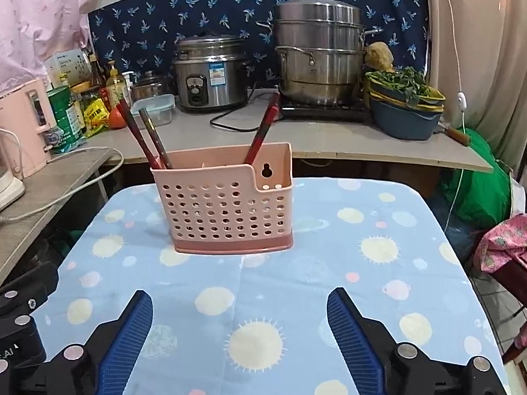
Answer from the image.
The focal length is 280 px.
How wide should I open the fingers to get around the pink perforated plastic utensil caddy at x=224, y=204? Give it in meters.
0.177
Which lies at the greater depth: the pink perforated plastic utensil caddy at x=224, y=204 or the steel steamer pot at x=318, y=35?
steel steamer pot
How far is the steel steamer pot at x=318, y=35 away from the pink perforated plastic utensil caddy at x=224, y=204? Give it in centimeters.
58.2
